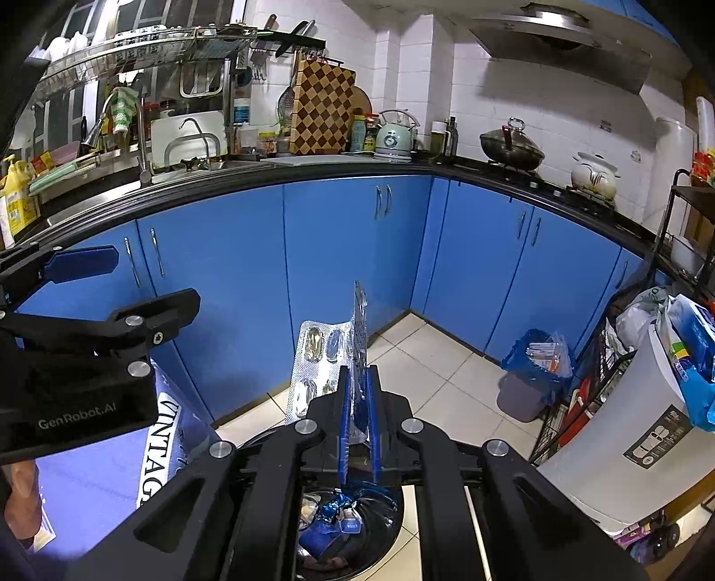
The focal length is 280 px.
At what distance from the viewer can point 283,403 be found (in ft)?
3.089

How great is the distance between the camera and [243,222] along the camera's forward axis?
1.963 ft

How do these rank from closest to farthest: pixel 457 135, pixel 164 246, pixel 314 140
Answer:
pixel 164 246
pixel 314 140
pixel 457 135

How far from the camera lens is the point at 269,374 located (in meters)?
0.896

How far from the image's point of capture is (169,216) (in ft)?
1.502

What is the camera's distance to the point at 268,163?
65.6 centimetres

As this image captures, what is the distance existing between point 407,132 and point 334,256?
32.32 inches

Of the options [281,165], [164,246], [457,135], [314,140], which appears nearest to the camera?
[164,246]

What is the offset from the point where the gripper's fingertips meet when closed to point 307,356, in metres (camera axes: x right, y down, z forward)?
(-0.029, -0.007, 0.018)

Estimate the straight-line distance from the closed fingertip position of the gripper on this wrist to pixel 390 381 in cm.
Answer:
99.6

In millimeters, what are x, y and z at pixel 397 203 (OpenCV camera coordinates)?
(146, -372, 963)

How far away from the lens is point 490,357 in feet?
3.913

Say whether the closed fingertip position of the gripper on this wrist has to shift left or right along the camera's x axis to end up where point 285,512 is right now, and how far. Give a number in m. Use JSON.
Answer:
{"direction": "left", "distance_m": 0.016}

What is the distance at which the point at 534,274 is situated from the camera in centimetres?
88.6

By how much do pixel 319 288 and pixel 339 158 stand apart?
45.7cm

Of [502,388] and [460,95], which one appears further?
[460,95]

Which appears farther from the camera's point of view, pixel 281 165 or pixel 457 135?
pixel 457 135

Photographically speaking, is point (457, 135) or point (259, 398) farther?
point (457, 135)

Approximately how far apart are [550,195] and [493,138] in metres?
0.371

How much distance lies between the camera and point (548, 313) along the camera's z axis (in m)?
0.883

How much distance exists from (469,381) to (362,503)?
83.5 centimetres

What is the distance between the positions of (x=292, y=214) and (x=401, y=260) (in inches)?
23.66

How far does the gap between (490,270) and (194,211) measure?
1.044 metres

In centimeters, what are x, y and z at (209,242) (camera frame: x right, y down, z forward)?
(-34.1, -14.0, 55.6)

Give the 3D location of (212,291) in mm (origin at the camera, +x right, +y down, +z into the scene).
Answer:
(-359, -31, 616)

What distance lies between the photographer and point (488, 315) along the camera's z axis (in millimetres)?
1106

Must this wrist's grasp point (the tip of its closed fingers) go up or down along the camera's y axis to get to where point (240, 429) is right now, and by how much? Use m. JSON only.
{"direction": "down", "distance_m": 0.400}
